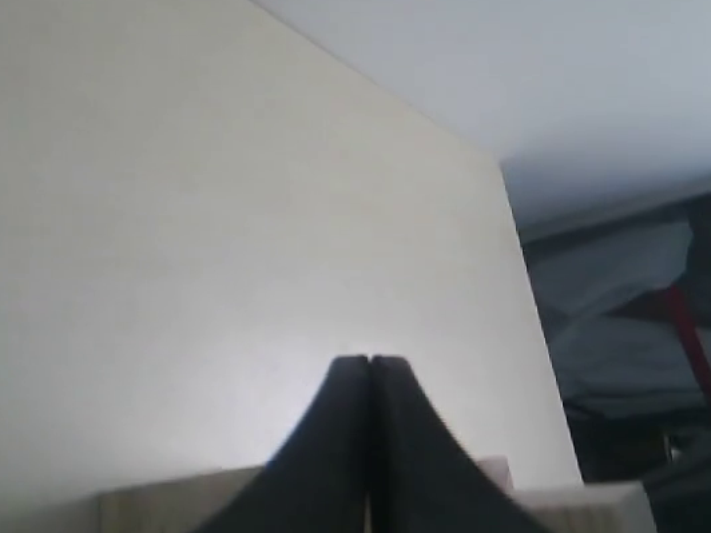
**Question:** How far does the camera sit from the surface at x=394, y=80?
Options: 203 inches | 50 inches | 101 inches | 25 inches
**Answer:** 25 inches

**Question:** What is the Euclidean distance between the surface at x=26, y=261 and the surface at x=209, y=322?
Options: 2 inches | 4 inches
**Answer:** 4 inches

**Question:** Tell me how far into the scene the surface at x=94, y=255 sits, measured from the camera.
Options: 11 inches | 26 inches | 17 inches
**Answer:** 11 inches

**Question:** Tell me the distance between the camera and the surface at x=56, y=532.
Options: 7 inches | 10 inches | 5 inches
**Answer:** 10 inches

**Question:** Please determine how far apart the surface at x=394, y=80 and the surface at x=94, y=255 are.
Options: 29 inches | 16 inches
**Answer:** 16 inches

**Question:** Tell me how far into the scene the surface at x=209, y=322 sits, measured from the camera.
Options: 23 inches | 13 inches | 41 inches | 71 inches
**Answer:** 13 inches

